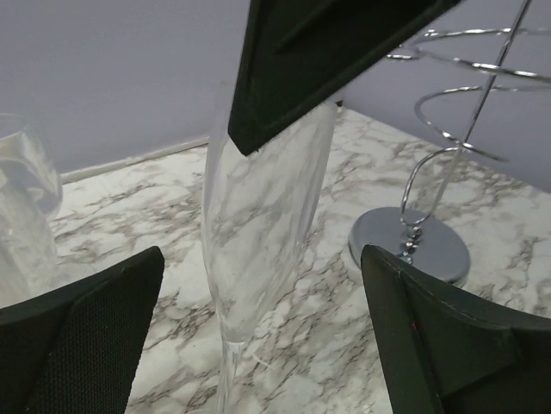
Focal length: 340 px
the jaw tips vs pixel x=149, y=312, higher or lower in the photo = higher
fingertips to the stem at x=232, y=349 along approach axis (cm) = 1.8
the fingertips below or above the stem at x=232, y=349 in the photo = above
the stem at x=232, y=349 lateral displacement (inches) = left by 1.3
